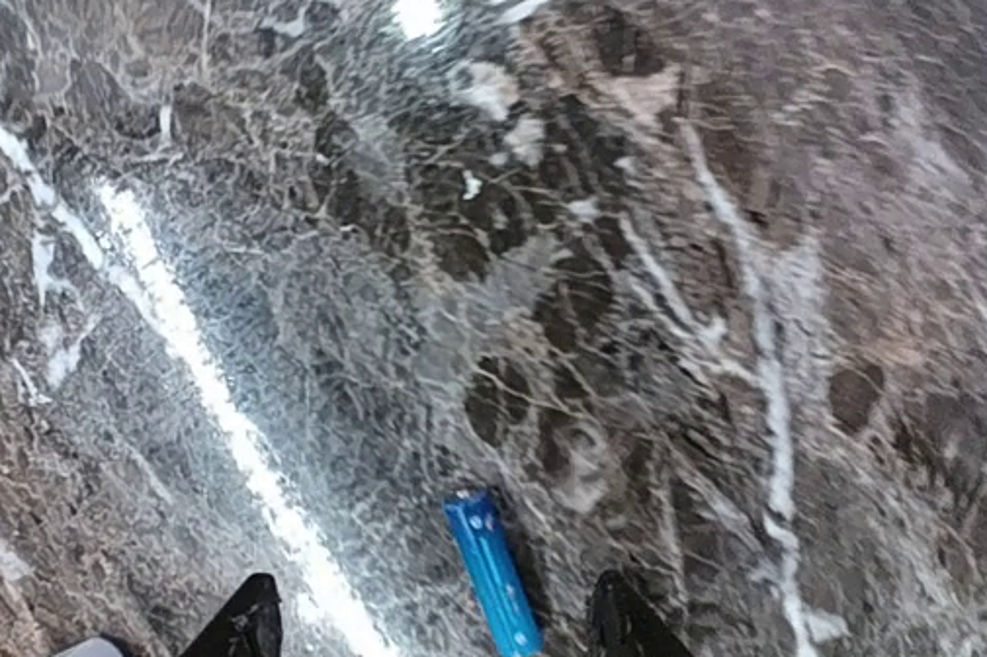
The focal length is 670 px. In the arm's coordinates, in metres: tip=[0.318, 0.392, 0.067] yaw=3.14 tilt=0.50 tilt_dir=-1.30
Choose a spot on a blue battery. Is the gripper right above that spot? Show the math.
Blue battery: pixel (473, 517)
Where the gripper would land: (465, 512)
Offset right in the image ~ 0.001 m
Offset up in the image ~ -0.001 m
Image right, in the arm's axes = (cos(yaw), sin(yaw)) = (cos(3.14), sin(3.14)) = (-1.000, 0.002)
Image up, in the arm's axes = (-sin(yaw), cos(yaw)) = (-0.002, -1.000)
Move = offset right * image right + offset up * image up = 0.001 * (-1.000, 0.002) + (-0.001) * (-0.002, -1.000) = (-0.001, 0.001) m
Target = tip + move = (0.318, 0.392) + (-0.001, 0.001) = (0.317, 0.393) m
Distance to move = sqrt((-0.001)**2 + 0.001**2) = 0.001 m
Lined up (within 0.02 m)? 0.001 < 0.02, so yes
